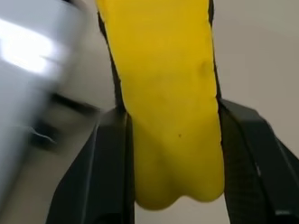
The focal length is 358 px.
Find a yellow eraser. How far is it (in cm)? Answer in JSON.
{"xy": [164, 95], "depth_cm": 9.0}
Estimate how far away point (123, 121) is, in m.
0.09
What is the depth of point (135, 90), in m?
0.09
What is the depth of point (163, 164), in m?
0.09
